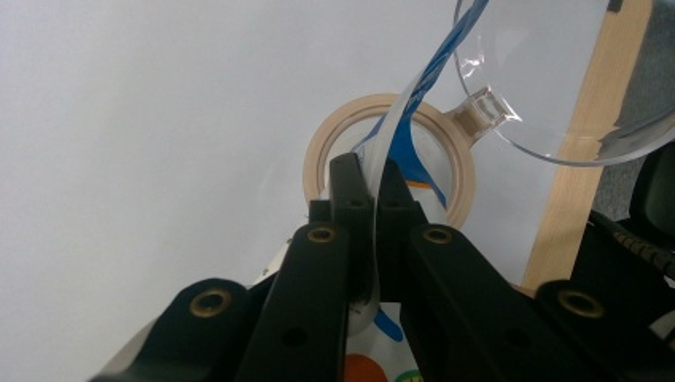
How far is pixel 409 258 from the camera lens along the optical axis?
7.8 centimetres

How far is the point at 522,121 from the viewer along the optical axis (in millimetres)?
138

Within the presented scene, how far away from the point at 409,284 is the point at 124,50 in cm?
28.3

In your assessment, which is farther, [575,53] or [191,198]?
[575,53]

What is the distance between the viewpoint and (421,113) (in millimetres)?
162

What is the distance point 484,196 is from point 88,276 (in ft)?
0.943

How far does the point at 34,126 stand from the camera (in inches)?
9.88

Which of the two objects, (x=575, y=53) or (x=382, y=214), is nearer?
(x=382, y=214)

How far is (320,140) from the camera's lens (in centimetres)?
15.9

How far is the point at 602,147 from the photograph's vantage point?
11.6 centimetres

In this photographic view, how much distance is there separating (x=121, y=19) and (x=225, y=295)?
11.32 inches

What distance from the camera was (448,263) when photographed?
6.9 cm

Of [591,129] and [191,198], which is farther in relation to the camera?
[591,129]

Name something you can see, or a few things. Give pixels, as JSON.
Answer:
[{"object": "clear bowl", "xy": [550, 72]}, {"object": "bag", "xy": [414, 96]}]

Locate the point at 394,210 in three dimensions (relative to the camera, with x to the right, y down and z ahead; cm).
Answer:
(1.4, 0.5, 8.8)

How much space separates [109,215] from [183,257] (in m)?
0.062

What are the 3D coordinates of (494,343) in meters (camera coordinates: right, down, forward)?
(0.023, 0.022, 0.050)

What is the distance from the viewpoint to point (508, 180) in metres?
0.255
